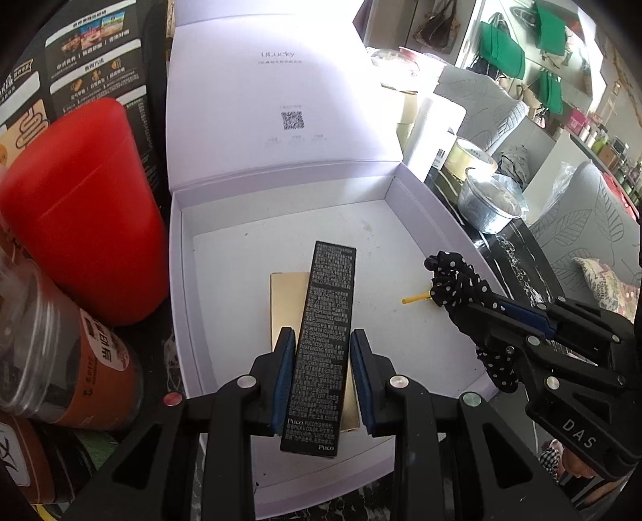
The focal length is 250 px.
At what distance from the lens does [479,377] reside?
0.171 meters

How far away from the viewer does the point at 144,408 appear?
124 millimetres

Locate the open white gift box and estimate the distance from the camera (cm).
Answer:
(179,281), 13.6 cm

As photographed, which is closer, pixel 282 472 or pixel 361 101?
pixel 282 472

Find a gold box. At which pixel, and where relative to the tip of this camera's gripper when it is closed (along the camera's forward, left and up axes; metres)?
(286,305), offset (0.012, 0.019, 0.015)

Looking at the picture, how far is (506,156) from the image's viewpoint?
1.337 meters

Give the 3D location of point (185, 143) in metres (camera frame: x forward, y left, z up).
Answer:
(0.159, 0.109, 0.104)

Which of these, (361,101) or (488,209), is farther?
(488,209)

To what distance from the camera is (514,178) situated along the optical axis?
4.283 ft

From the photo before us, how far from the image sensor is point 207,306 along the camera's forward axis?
175 mm

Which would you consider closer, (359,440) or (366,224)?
(359,440)

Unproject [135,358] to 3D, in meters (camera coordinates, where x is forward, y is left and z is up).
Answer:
(0.136, 0.137, -0.065)

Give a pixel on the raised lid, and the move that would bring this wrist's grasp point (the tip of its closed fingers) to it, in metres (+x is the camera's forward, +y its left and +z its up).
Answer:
[281,100], offset (0.050, 0.034, 0.188)

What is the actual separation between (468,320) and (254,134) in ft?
0.671

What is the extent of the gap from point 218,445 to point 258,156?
0.193m

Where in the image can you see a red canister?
(76, 209)

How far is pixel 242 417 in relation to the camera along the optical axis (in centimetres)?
6.3

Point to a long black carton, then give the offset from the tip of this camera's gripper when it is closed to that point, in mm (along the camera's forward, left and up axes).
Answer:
(324, 337), offset (-16, -2, 3)

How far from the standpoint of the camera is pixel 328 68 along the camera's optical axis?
19.1 centimetres

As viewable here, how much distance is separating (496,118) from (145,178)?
2.105 feet

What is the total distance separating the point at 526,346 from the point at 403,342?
10.8 centimetres

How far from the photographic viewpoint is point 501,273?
0.246m
